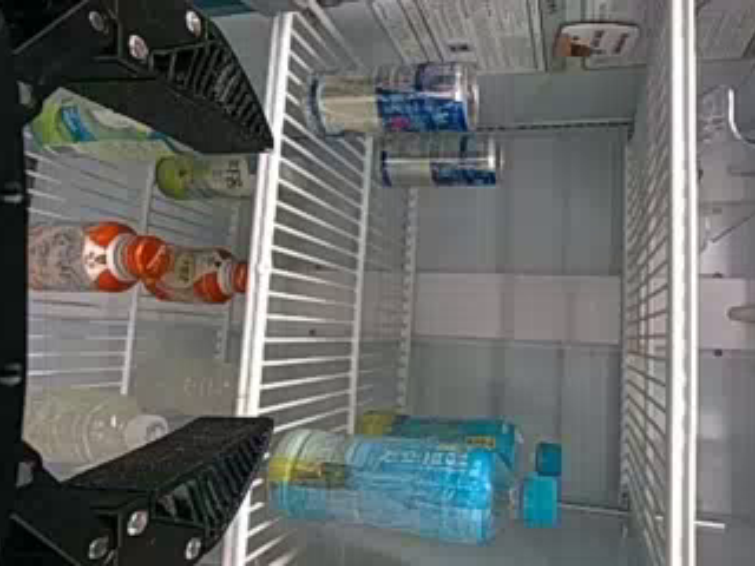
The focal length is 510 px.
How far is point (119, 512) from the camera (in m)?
0.102
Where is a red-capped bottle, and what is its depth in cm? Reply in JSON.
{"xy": [86, 255], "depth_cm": 43.4}
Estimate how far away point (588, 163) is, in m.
0.664
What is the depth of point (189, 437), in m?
0.147
